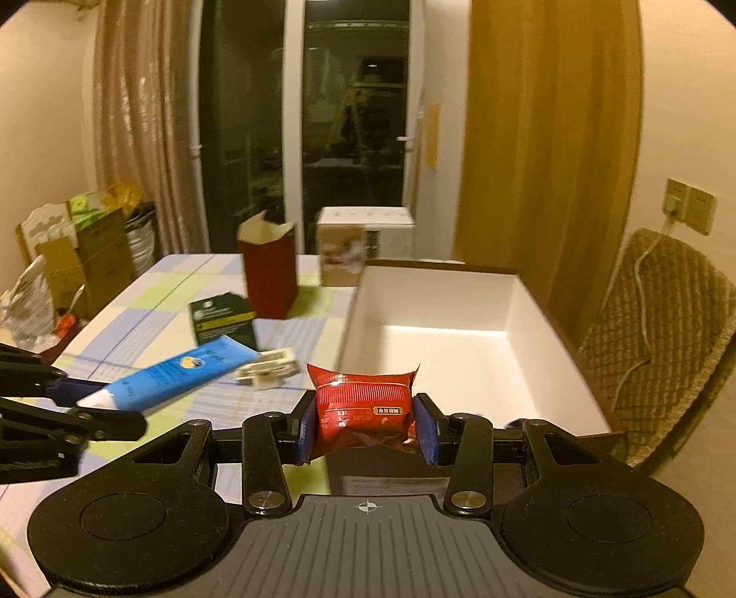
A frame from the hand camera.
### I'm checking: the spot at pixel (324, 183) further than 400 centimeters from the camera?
No.

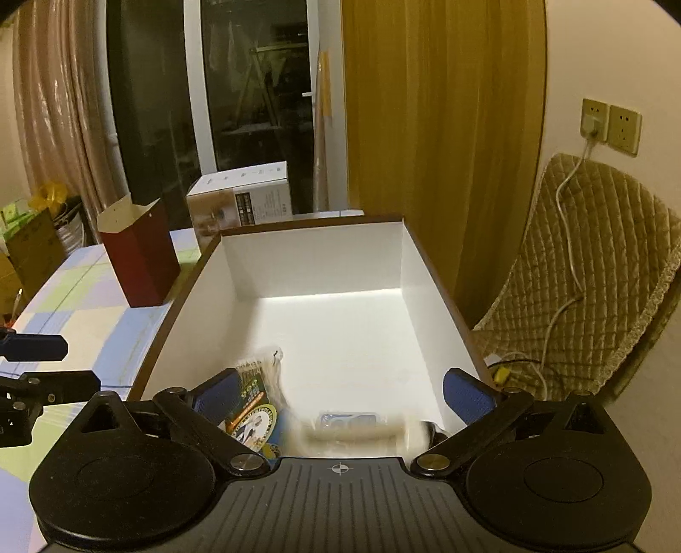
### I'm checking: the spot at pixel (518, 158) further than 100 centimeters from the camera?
No.

